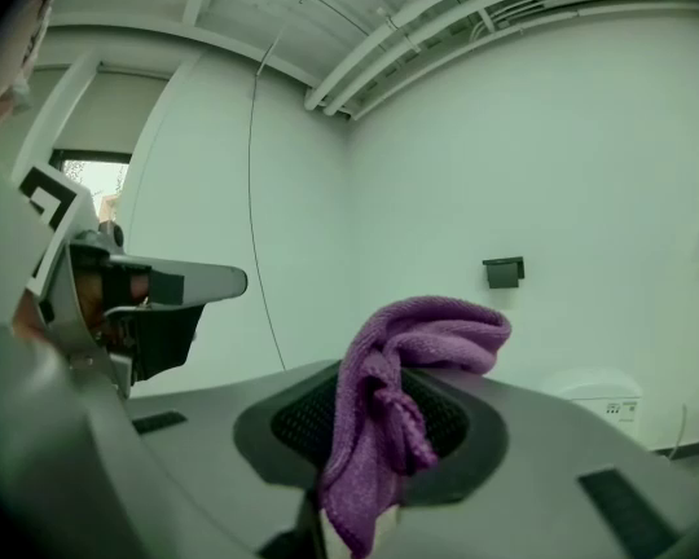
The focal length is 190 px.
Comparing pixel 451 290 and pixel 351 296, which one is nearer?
pixel 451 290

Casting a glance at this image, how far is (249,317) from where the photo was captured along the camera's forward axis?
1095 mm

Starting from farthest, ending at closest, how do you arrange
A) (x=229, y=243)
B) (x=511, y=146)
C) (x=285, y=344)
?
(x=285, y=344) > (x=229, y=243) > (x=511, y=146)

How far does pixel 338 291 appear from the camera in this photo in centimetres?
151.4

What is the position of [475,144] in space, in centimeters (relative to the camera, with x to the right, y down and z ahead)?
(69.2, -75.4, 80.5)

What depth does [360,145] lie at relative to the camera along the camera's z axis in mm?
1531

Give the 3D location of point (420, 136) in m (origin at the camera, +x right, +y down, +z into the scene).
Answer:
(0.464, -0.976, 1.075)

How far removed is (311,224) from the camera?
4.568 ft

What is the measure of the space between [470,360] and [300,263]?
4.291ft

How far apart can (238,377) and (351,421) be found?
1.251 metres

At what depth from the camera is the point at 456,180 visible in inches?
36.31

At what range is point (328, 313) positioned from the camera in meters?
1.437

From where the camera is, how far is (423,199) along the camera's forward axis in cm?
109.3

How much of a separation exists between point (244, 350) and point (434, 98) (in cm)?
204.9

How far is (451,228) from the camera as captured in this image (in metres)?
0.972

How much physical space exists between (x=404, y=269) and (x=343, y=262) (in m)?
0.534

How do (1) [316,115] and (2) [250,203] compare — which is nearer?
(2) [250,203]
